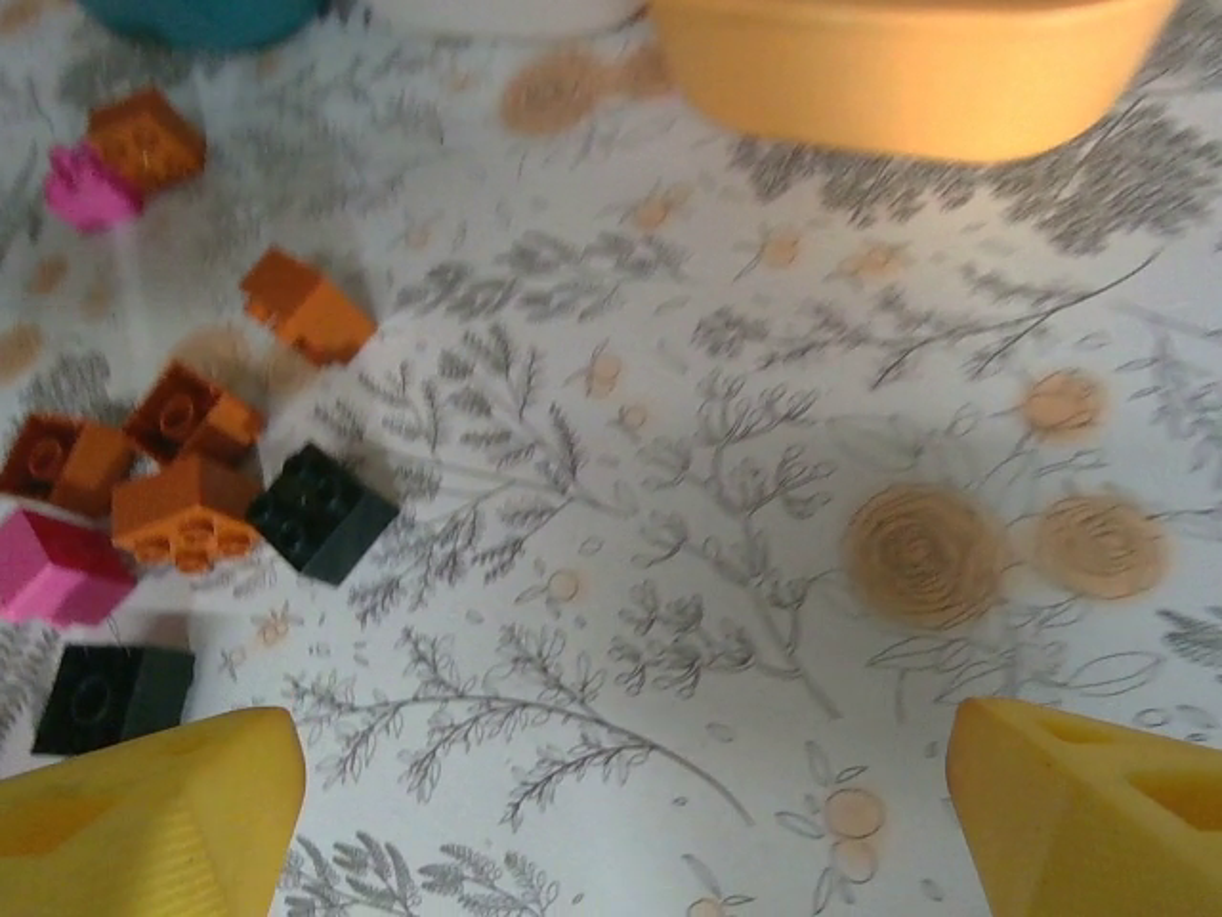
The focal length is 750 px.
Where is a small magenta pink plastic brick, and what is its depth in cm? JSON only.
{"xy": [65, 577], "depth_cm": 23.0}
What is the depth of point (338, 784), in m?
0.21
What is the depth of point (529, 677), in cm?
20.6
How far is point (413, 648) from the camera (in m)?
0.22
